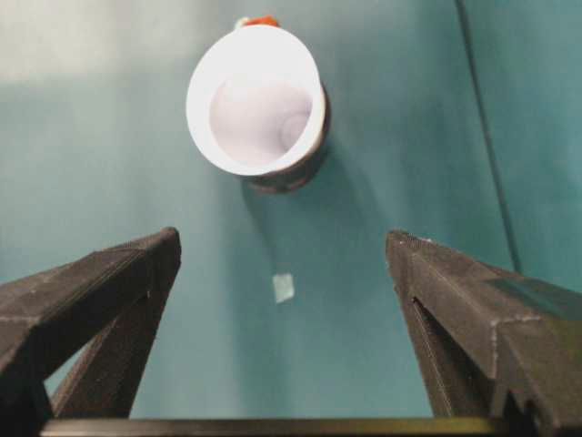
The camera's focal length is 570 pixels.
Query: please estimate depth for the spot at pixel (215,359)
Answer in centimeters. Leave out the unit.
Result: 37.2
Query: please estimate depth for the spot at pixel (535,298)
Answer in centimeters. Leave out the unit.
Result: 7.4
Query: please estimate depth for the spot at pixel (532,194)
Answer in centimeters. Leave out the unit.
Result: 38.0
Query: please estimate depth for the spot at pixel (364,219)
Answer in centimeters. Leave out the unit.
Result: 38.2
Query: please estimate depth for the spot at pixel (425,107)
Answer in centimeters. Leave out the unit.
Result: 39.3
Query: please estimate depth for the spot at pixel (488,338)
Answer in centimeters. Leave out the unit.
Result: 6.9
